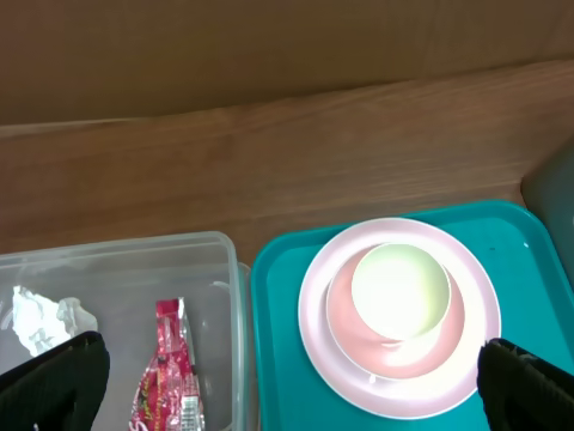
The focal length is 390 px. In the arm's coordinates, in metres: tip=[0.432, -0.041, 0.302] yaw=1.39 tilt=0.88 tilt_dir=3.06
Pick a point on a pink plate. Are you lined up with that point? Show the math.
Pink plate: pixel (420, 396)
Going straight down, the gripper lands at: (328, 379)
Gap right in the image ≈ 0.080 m
Gap up in the image ≈ -0.014 m
Image right, in the arm's axes = (cos(yaw), sin(yaw)) = (cos(1.39), sin(1.39)) = (0.180, 0.984)
Image up, in the arm's axes = (-sin(yaw), cos(yaw)) = (-0.984, 0.180)
Move = gap right · image right + gap up · image up = 0.080 · (0.180, 0.984) + (-0.014) · (-0.984, 0.180) = (0.028, 0.076) m
Target = tip + move = (0.432, -0.041) + (0.028, 0.076) = (0.460, 0.035) m
Length of the move = √(0.028² + 0.076²) = 0.081 m
Lined up (within 0.02 m)? 0.081 ≥ 0.02, so no
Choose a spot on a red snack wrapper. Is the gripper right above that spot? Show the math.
Red snack wrapper: pixel (168, 408)
Going straight down, the gripper lands at: (328, 379)
Gap right in the image ≈ -0.150 m
Gap up in the image ≈ -0.026 m
Image right, in the arm's axes = (cos(yaw), sin(yaw)) = (cos(1.39), sin(1.39)) = (0.180, 0.984)
Image up, in the arm's axes = (-sin(yaw), cos(yaw)) = (-0.984, 0.180)
Move = gap right · image right + gap up · image up = -0.150 · (0.180, 0.984) + (-0.026) · (-0.984, 0.180) = (-0.001, -0.152) m
Target = tip + move = (0.432, -0.041) + (-0.001, -0.152) = (0.431, -0.193) m
Length of the move = √((-0.001)² + (-0.152)²) = 0.152 m
Lined up (within 0.02 m)? 0.152 ≥ 0.02, so no
